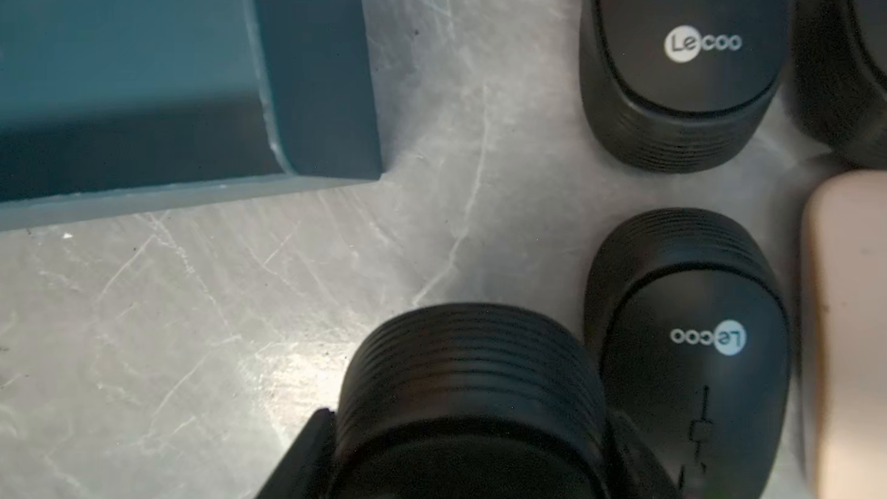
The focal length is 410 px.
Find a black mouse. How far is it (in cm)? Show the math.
Position in the image: (684, 16)
Opposite edges: (582, 9), (787, 9)
Size in the image = 787 − 582 = 205 px
True size ≈ 5.7 cm
Distance = focal length × true size ÷ size in the image = 410 × 5.7 ÷ 205 = 11.4 cm
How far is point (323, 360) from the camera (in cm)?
15.1
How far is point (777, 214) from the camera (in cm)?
14.4
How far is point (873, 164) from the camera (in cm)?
12.9
